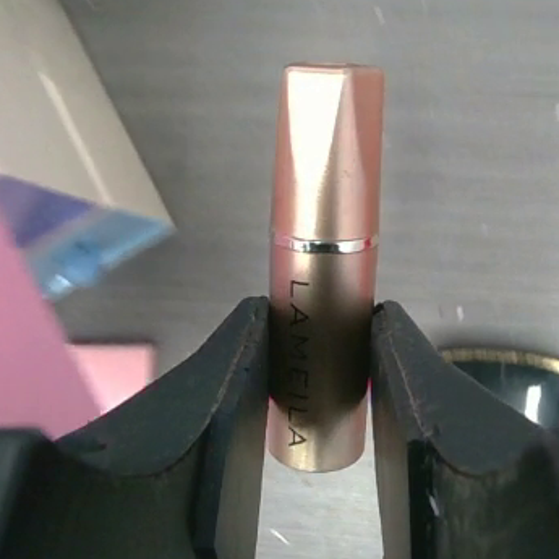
- Let's figure out how wide the rose-gold tube at pixel 323,253 is. Use mm.
- 20 mm
- Along its longest axis, how long is the rose-gold tube at pixel 323,253 (mm)?
- 77 mm
